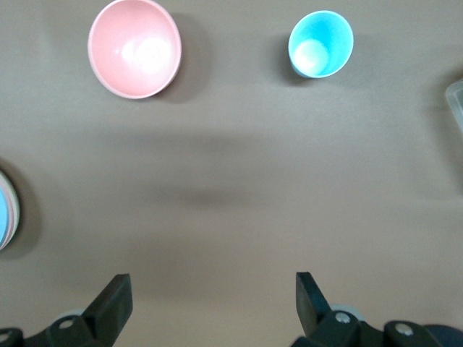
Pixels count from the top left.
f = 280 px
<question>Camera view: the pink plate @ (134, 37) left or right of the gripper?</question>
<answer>Left</answer>
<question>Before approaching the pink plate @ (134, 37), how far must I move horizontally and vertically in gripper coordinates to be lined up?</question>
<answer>5.5 in to the left, 9.4 in up</answer>
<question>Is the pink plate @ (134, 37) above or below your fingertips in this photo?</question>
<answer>Above</answer>
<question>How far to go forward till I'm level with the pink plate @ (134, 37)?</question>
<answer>~11.6 in</answer>
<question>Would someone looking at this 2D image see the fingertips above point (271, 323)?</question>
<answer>Yes</answer>
